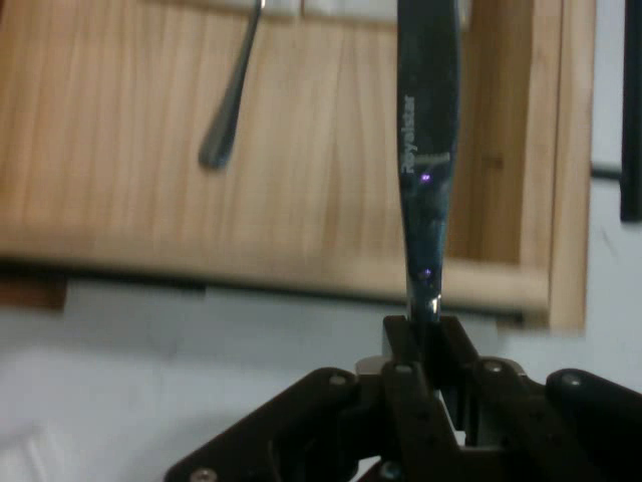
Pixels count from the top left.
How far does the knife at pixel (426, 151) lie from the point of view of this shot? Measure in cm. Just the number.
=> 16.4
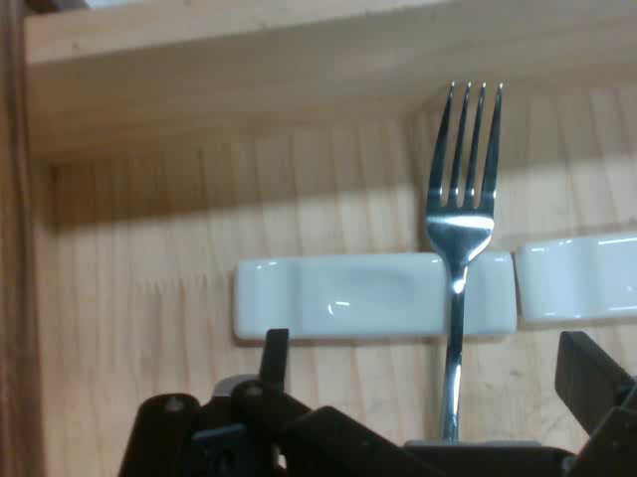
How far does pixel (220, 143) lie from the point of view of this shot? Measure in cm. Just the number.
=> 27.5
